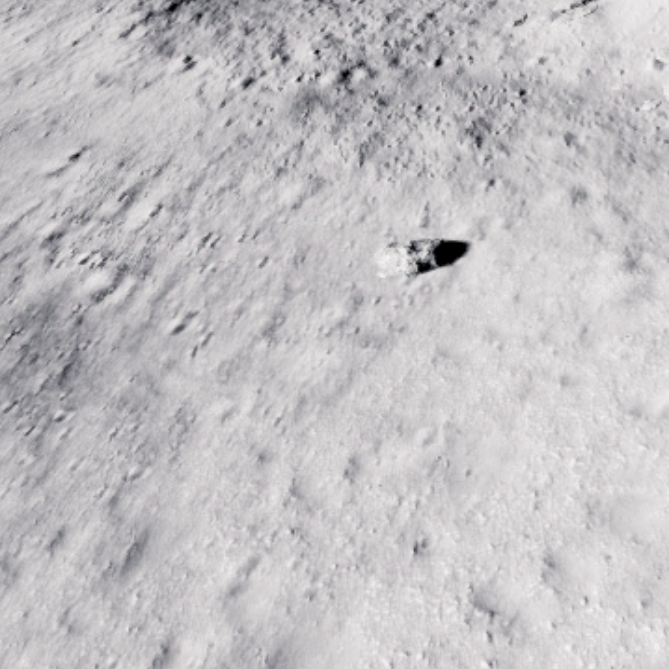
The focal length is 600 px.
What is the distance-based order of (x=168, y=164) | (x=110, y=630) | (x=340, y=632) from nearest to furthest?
(x=340, y=632)
(x=110, y=630)
(x=168, y=164)

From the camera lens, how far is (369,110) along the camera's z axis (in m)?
23.0

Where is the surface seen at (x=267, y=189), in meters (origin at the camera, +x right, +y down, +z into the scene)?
(-1.96, -4.54, 20.99)

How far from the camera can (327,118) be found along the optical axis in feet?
77.5

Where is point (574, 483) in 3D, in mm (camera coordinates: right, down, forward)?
(3703, 2294, 8488)

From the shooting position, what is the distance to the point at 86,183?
81.6ft

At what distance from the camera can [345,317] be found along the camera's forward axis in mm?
14654

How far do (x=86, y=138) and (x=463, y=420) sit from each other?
75.3 feet

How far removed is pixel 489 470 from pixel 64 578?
785 cm

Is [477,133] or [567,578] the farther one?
[477,133]

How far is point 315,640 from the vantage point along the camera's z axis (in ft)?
26.7

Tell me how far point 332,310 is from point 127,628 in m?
8.28

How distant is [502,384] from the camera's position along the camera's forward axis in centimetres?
1097

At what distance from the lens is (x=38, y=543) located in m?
12.2

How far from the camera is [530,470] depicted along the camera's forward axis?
905 centimetres

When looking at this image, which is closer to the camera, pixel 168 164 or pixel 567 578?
pixel 567 578

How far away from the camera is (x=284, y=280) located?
1683 cm

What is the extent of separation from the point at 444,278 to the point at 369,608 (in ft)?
27.8

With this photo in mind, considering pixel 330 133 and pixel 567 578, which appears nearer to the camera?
pixel 567 578

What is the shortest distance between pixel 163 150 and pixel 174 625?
65.8 feet

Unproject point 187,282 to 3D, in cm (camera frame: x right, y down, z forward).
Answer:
(-398, -131, 1830)

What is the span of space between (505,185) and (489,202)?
2.81 ft

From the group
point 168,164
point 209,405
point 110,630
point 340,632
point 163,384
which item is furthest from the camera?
point 168,164
